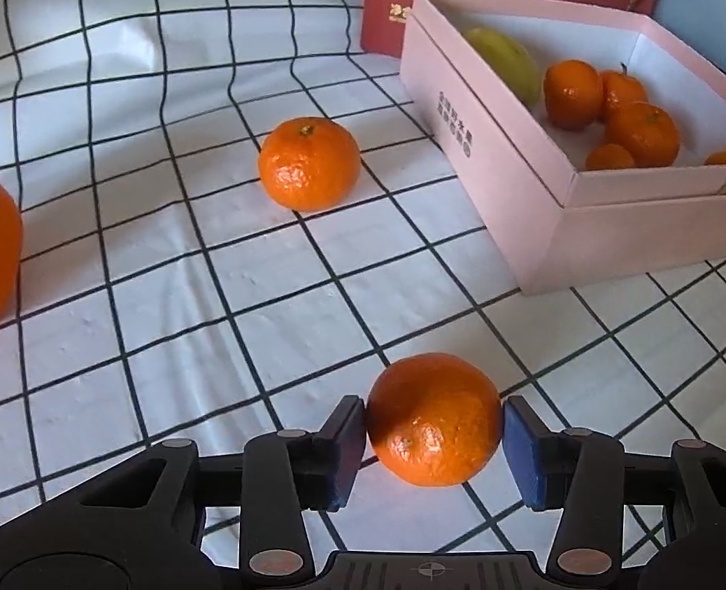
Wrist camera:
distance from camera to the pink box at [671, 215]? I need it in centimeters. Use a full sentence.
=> The z-distance from the camera to the pink box at [671, 215] is 20.1 cm.
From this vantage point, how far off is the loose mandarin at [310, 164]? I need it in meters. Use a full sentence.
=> Measured from the camera, the loose mandarin at [310, 164] is 0.221 m away.
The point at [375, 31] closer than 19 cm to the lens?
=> Nope.
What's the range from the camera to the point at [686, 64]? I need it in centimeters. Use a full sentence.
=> The point at [686, 64] has a depth from the camera of 29.8 cm.
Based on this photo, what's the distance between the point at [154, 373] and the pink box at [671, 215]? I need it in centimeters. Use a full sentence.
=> Measured in 3D, the distance from the point at [154, 373] to the pink box at [671, 215] is 22.5 cm.
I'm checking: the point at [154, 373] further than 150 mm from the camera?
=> Yep.
